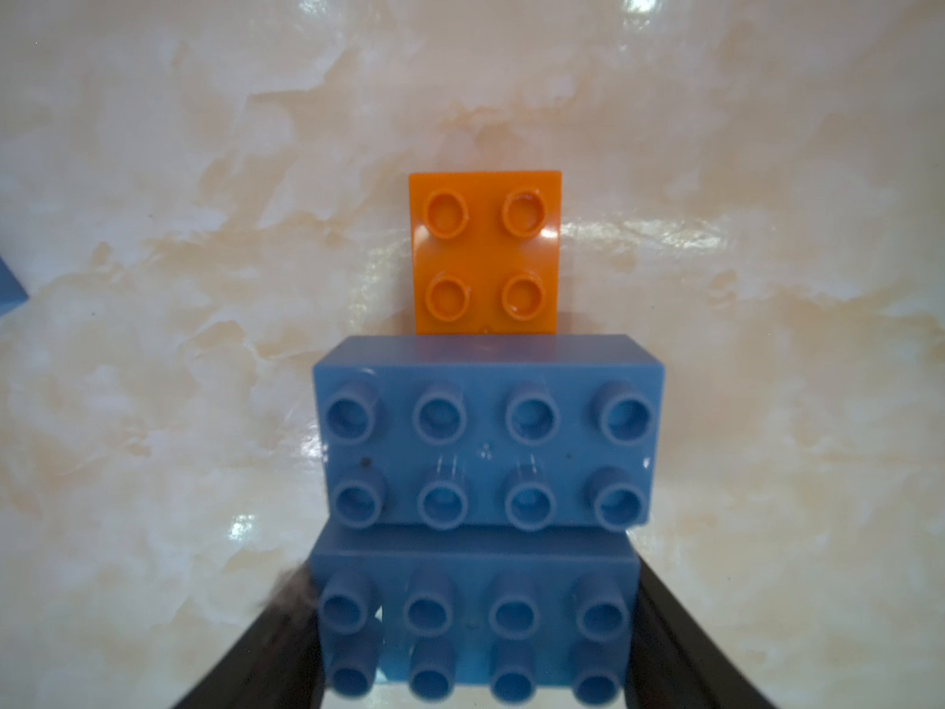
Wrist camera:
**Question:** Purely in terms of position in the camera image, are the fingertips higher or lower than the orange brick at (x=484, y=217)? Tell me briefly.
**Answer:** The fingertips are lower in the camera image.

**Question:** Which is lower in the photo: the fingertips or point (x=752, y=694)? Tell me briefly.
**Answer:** In the photo, point (x=752, y=694) appears lower than the fingertips.

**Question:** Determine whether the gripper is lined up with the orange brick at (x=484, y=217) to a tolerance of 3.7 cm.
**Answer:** No

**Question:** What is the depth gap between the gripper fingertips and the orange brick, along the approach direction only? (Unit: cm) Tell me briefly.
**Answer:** Something like 2.4 cm.

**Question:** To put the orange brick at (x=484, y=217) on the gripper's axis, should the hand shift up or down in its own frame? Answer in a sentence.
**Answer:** It's up.

